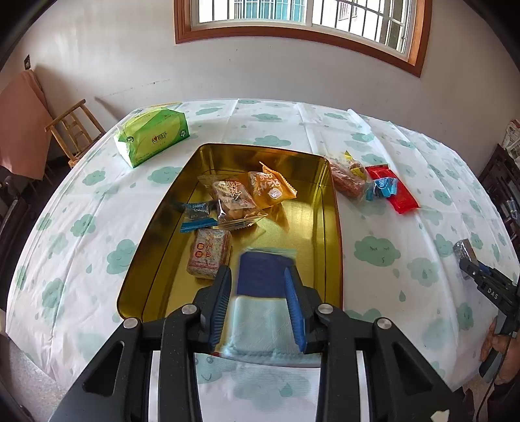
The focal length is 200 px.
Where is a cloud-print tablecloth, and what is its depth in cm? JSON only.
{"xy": [374, 250], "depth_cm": 21.8}
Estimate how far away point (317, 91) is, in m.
0.989
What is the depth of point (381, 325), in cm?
6.2
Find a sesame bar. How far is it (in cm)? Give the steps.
Position in the image: (210, 253)
Opposite edges: (203, 279), (216, 228)
Size in the image = √((216 − 203)² + (279 − 228)²) = 53 px
True size ≈ 5.2 cm
Depth = focal length × true size / size in the image = 200 × 5.2 / 53 = 19.6 cm
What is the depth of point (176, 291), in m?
0.181
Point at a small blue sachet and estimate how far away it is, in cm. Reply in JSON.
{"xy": [197, 216], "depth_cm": 21.0}
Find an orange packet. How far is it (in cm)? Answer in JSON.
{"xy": [273, 190], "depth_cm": 23.6}
